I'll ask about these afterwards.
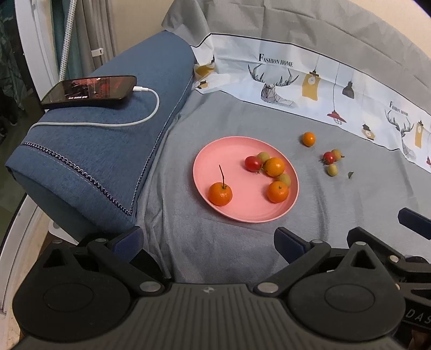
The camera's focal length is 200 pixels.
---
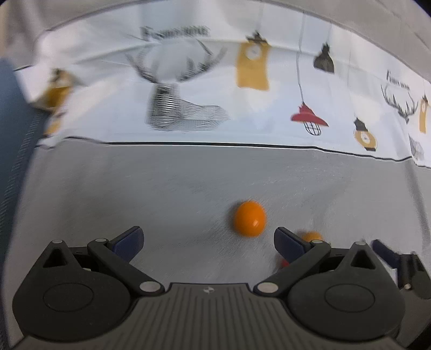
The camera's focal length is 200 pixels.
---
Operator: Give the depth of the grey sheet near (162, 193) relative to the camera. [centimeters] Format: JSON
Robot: {"answer_cm": 23.6}
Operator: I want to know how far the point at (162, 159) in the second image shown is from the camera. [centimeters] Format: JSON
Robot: {"answer_cm": 25.9}
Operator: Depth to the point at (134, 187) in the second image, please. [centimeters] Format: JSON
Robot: {"answer_cm": 23.7}
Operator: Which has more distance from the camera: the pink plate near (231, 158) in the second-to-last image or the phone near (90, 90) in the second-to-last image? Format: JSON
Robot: {"answer": "pink plate"}
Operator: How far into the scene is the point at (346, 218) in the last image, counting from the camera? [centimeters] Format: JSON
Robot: {"answer_cm": 23.0}
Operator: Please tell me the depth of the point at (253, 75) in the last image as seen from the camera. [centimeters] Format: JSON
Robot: {"answer_cm": 33.1}
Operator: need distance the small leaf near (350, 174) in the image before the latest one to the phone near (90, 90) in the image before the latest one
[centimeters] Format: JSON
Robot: {"answer_cm": 56.9}
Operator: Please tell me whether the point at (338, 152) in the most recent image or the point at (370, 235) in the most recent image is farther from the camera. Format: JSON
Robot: {"answer": "point at (338, 152) in the most recent image"}
